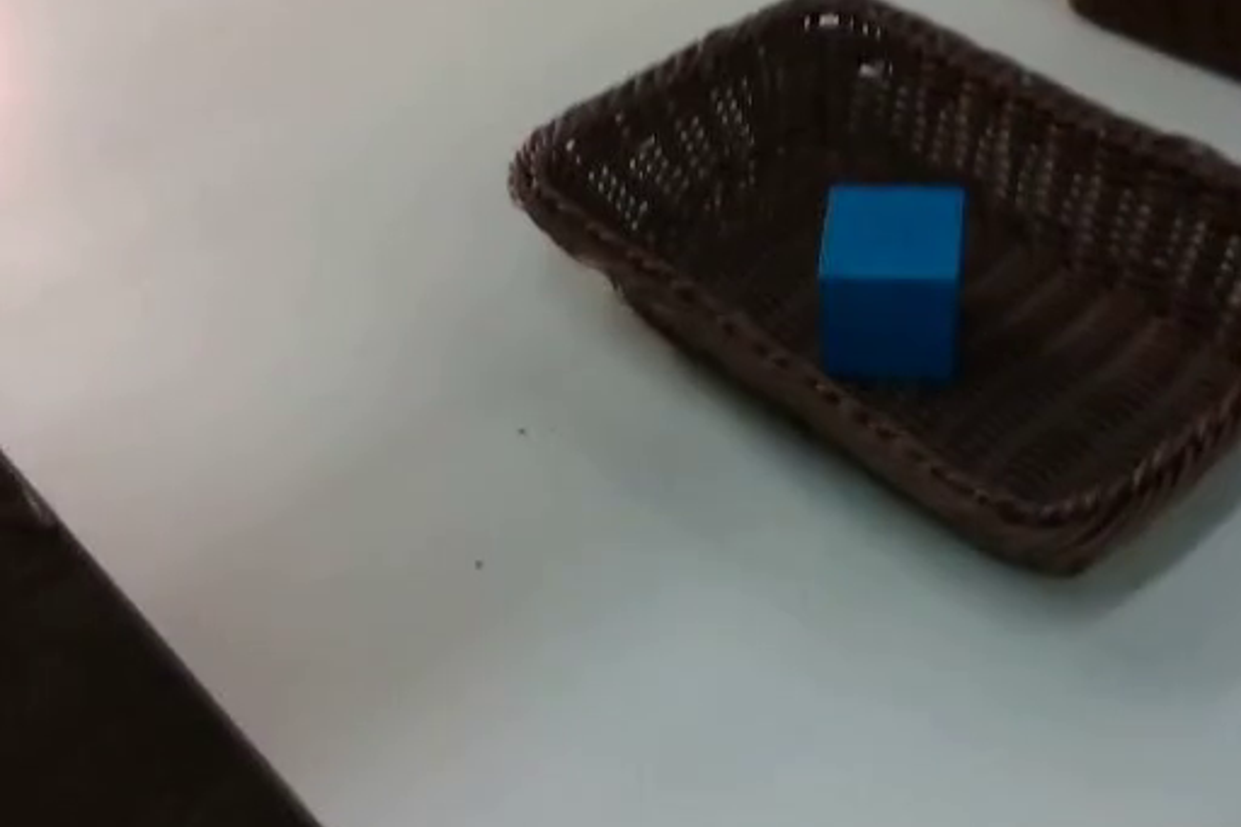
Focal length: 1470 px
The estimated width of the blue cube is 0.048 m.
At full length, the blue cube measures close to 0.070 m.
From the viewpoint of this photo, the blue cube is 0.520 m away.
